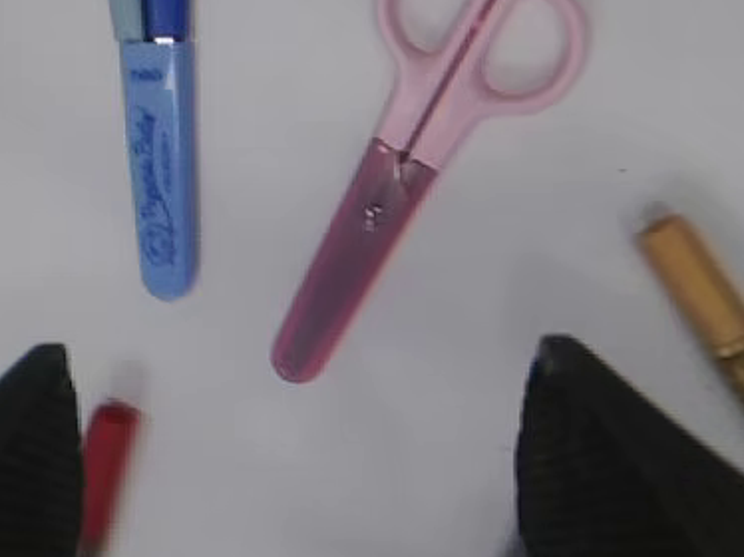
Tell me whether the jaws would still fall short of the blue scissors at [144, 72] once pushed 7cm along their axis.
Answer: yes
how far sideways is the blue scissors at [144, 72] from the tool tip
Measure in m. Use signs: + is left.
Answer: 0.036
